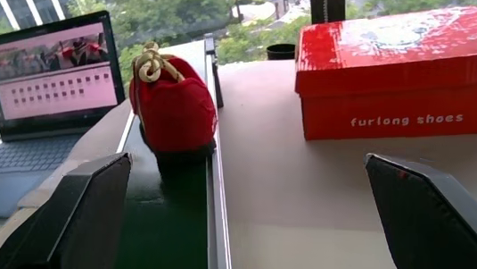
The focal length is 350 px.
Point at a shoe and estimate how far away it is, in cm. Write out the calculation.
Location: (172, 108)
Edges: (146, 44), (193, 155)
Size in the image = sqrt((193 - 146)^2 + (155 - 44)^2) = 121 px
Physical size: about 9.6 cm
Depth = focal length * physical size / size in the image = 350 * 9.6 / 121 = 27.8 cm
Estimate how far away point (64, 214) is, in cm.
6.8
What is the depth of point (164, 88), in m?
0.258
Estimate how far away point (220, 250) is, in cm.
19.5
